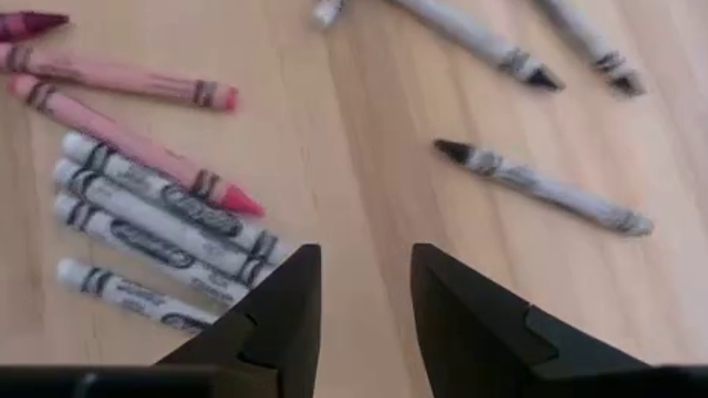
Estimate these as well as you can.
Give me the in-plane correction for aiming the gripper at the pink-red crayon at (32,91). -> 106 millimetres left, 25 millimetres up
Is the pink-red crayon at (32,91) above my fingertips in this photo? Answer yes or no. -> yes
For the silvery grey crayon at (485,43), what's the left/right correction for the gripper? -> 54 millimetres right
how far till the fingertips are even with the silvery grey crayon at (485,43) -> 111 millimetres
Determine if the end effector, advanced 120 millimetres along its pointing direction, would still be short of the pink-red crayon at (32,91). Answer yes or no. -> no
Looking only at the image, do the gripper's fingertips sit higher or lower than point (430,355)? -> higher
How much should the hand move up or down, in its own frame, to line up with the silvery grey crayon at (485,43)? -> 35 millimetres up
